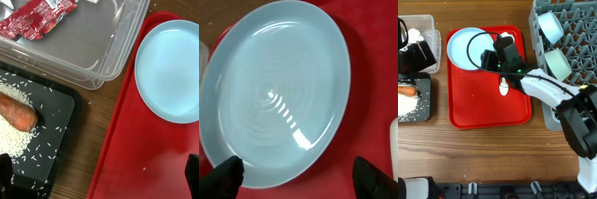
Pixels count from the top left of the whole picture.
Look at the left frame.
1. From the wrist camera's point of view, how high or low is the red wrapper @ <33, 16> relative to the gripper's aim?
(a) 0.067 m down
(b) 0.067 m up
(b) 0.067 m up
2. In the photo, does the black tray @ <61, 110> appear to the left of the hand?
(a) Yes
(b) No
(a) Yes
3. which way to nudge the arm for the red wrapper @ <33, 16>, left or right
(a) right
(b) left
(b) left
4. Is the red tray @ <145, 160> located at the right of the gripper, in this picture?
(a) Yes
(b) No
(a) Yes
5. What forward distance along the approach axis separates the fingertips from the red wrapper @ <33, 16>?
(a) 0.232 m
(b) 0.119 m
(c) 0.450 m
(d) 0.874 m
(a) 0.232 m
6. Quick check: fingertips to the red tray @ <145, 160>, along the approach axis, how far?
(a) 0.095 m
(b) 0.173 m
(b) 0.173 m
